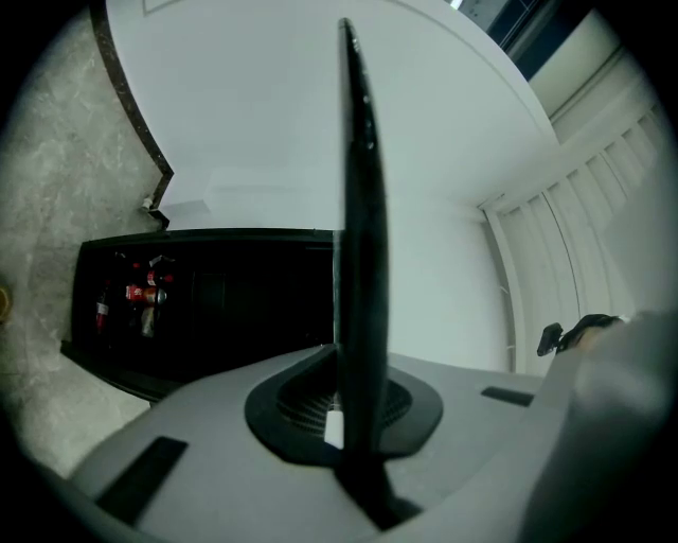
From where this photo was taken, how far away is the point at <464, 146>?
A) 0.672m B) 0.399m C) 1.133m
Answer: A
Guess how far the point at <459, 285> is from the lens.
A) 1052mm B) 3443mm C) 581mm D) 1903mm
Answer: A
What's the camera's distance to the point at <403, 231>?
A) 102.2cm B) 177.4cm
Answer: A
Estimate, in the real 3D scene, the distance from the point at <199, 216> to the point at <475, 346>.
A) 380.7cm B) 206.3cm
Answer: B
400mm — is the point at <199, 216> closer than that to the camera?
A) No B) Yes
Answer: A
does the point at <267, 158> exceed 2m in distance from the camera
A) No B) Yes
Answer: A
